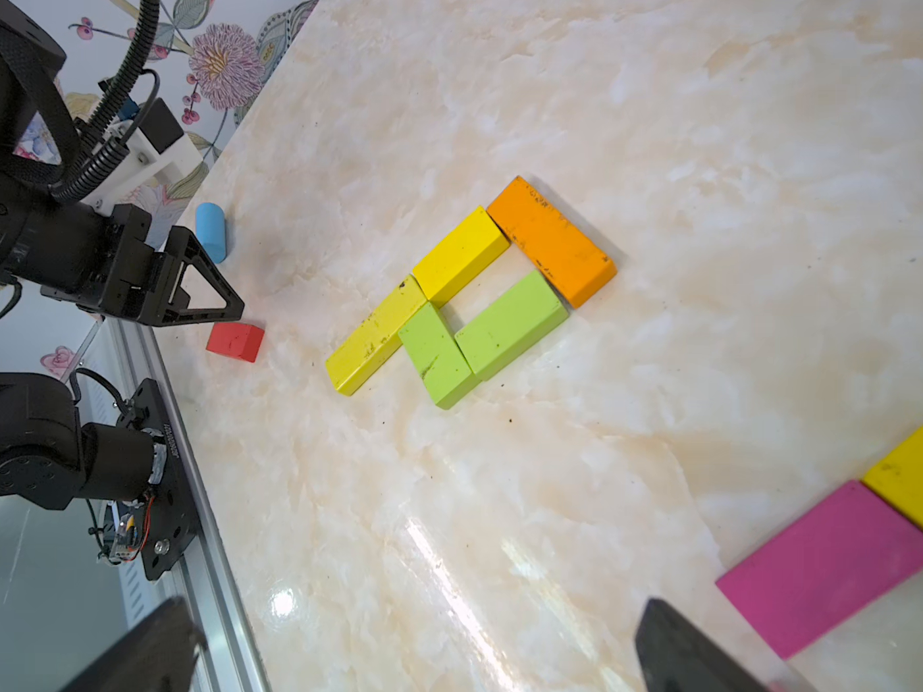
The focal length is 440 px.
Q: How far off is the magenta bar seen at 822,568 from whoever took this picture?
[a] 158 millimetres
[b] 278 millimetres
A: a
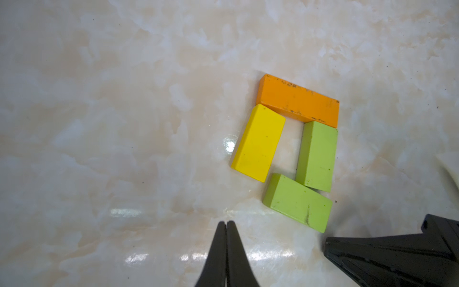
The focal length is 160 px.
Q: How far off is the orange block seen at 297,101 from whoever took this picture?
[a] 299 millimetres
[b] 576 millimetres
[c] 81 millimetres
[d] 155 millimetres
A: d
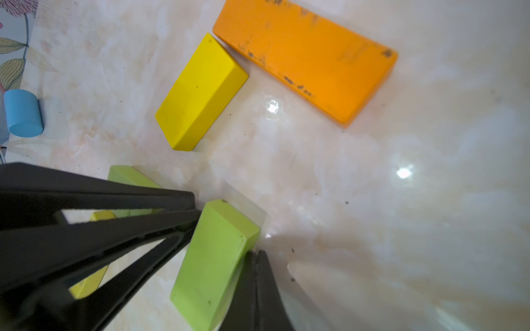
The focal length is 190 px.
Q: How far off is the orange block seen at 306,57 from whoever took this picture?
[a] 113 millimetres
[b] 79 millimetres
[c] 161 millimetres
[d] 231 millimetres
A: b
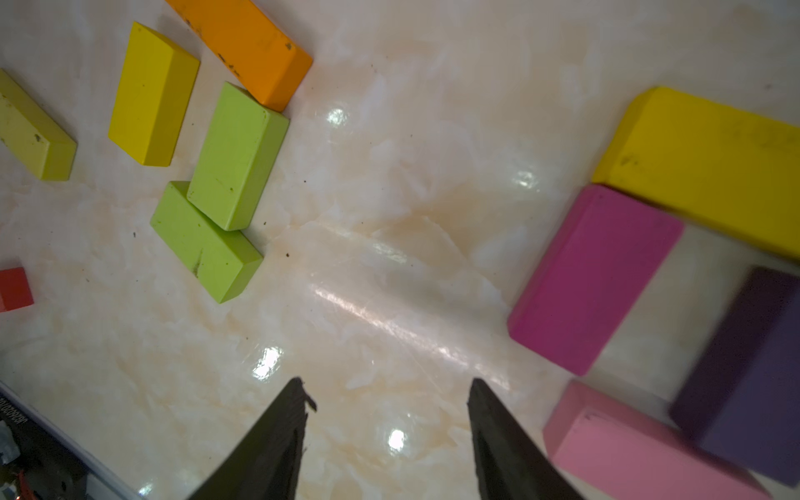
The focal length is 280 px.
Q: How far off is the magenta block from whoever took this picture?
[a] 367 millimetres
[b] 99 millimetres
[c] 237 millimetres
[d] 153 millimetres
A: b
